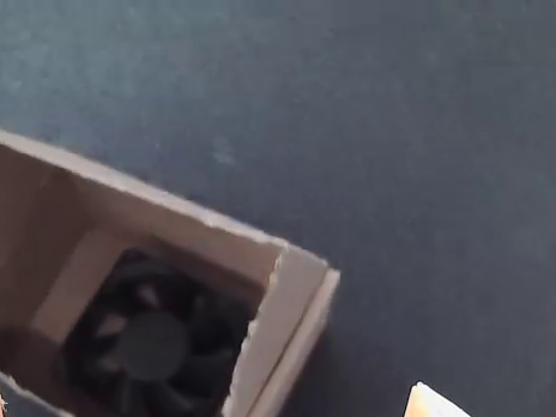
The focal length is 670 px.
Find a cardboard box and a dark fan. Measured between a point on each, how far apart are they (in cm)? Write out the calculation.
Cardboard box: pixel (23, 224), depth ≈ 36.2 cm
Dark fan: pixel (153, 346), depth ≈ 37.3 cm
Offset in the image plane ≈ 10.1 cm
Depth offset = 37.3 - 36.2 = 1.1 cm
Straight-line distance = sqrt(offset in the image plane^2 + depth offset^2) = sqrt(10.1^2 + 1.1^2) = 10.2 cm
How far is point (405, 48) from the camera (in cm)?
47.7
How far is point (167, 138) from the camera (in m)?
0.463
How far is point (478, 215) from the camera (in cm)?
41.9
